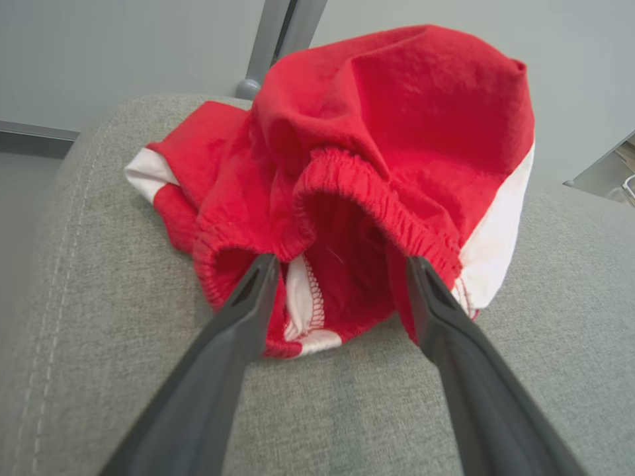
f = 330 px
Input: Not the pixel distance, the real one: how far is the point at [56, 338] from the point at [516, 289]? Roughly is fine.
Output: 24 centimetres
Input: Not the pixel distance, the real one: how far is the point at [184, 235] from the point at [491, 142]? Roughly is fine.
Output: 14 centimetres
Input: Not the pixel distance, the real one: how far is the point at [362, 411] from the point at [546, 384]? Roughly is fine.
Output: 11 centimetres
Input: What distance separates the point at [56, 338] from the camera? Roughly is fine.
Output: 13 centimetres
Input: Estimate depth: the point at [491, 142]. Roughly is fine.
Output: 14 centimetres
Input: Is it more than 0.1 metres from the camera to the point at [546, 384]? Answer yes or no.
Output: Yes
